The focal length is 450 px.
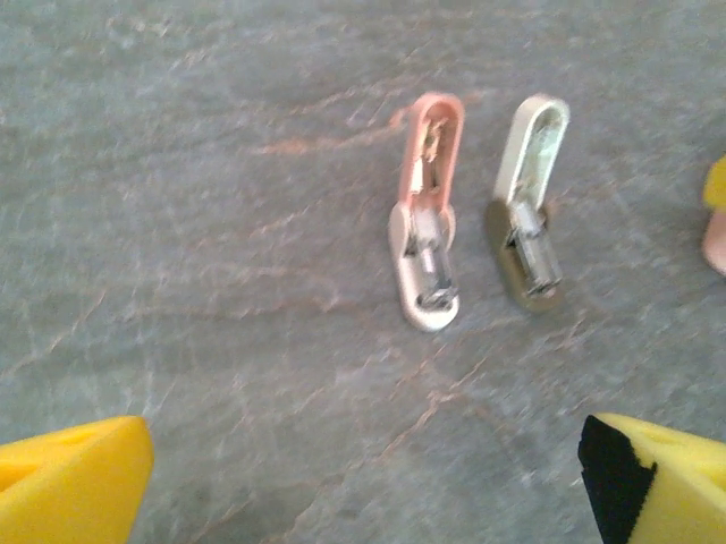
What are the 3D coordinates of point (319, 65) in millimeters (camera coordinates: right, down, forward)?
(-26, -143, 305)

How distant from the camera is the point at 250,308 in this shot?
21.1cm

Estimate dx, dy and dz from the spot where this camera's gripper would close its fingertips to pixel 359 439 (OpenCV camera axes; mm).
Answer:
(-1, 38, 100)

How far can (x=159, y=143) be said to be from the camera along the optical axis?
245 millimetres

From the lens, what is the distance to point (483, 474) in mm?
197

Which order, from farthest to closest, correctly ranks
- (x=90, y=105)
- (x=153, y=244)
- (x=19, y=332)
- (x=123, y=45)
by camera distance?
1. (x=123, y=45)
2. (x=90, y=105)
3. (x=153, y=244)
4. (x=19, y=332)

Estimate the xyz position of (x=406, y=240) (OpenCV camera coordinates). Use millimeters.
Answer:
(25, -16, 226)

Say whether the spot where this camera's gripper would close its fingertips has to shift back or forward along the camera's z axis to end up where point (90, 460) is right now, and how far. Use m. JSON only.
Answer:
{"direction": "back", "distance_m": 0.017}

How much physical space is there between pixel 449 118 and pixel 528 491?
175 millimetres

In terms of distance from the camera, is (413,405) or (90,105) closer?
(413,405)

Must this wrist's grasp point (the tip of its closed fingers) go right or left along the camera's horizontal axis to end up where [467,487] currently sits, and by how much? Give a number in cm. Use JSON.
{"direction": "right", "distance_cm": 4.7}

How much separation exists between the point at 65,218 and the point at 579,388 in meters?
0.269

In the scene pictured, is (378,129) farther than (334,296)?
Yes

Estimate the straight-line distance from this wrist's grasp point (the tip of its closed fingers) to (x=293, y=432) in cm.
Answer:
10.5

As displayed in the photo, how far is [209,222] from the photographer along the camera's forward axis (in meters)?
0.229

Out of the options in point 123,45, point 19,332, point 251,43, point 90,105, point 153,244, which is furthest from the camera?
point 251,43

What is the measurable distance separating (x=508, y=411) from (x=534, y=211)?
4.37 inches

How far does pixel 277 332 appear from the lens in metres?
0.209

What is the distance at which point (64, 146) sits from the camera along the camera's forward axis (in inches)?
9.11

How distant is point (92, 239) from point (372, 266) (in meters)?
0.137

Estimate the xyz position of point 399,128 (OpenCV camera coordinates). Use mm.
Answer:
(28, -95, 292)

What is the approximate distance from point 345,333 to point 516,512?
0.356ft

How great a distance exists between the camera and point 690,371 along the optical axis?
249 mm

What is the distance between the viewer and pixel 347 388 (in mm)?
203

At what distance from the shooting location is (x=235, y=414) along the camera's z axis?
0.188 metres

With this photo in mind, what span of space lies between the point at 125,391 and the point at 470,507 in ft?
0.502
